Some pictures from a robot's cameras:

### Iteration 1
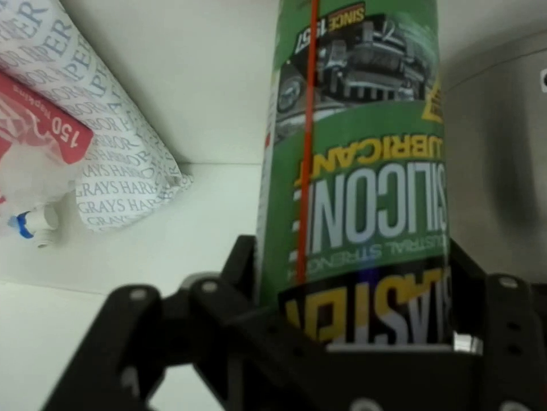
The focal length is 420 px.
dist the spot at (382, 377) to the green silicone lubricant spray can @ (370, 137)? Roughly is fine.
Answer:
Looks like 7 cm.
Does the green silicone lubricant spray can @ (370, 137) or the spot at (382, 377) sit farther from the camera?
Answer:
The green silicone lubricant spray can @ (370, 137) is further.
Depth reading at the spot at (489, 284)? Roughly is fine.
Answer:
It's about 12 cm away.
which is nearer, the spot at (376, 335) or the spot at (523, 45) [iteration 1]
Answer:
The spot at (376, 335) is the nearer one.

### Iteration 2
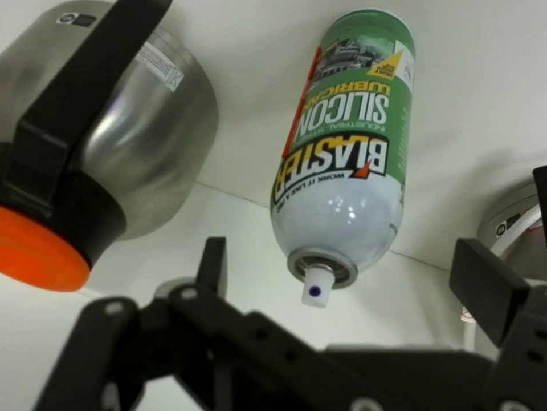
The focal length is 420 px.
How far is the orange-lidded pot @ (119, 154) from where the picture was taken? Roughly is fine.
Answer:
Approximately 27 cm.
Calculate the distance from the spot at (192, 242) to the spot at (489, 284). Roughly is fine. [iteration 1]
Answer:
About 36 cm apart.
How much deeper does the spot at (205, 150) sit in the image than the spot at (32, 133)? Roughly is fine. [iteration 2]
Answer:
The spot at (205, 150) is farther by 18 cm.
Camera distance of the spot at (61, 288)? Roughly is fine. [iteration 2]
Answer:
Close to 28 cm.
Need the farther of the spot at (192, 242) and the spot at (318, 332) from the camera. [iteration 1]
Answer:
The spot at (192, 242) is further away.
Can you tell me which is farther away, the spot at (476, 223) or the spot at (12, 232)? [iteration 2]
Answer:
Looks like the spot at (476, 223).
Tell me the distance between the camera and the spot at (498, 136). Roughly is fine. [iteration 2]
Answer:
33 cm, roughly.
